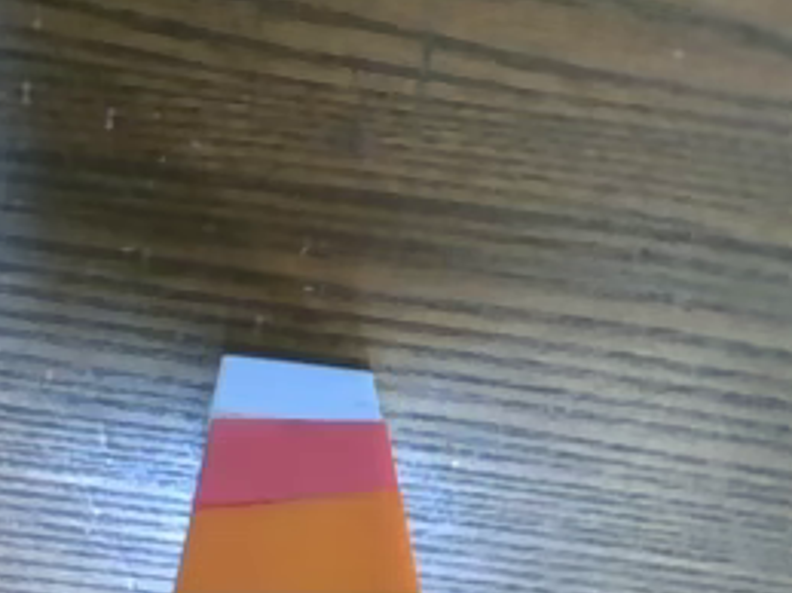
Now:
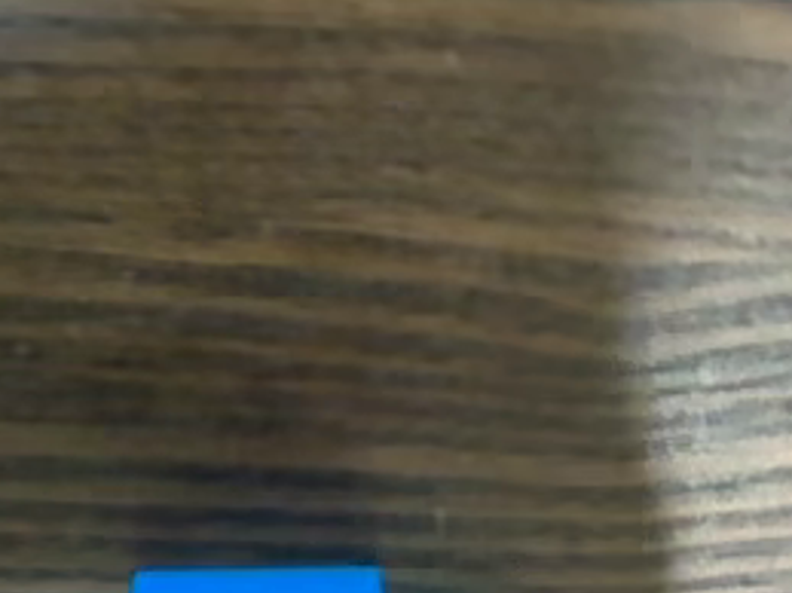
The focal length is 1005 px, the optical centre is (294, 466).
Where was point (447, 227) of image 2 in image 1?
out of view
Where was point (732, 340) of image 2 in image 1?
out of view
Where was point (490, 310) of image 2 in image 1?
out of view
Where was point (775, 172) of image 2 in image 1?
out of view
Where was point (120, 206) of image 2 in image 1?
out of view
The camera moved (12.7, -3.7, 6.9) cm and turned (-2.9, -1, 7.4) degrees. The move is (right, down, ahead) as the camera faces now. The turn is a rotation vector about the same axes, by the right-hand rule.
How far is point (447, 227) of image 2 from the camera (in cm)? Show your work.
Match in image 1: out of view, so can't triangulate
Depth ≈ 8.9 cm
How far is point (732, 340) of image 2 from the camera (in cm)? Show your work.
Match in image 1: out of view, so can't triangulate
Depth ≈ 9.5 cm
